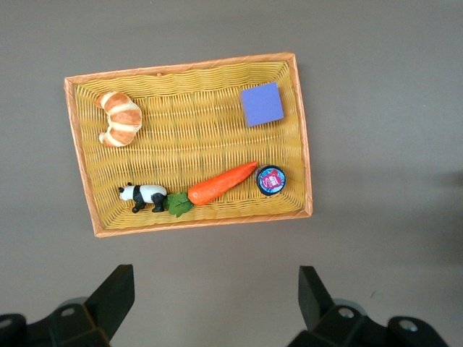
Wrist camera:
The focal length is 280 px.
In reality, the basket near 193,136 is 277 millimeters wide.
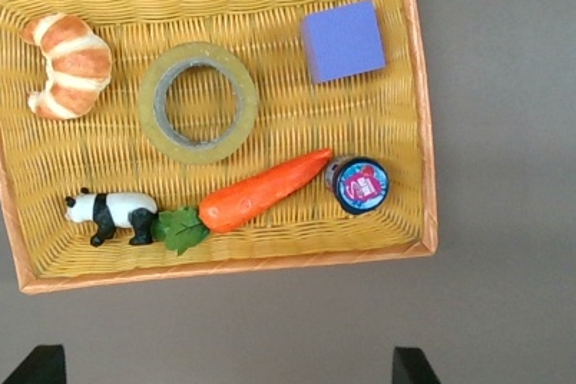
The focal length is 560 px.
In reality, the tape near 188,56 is 110 millimeters wide.
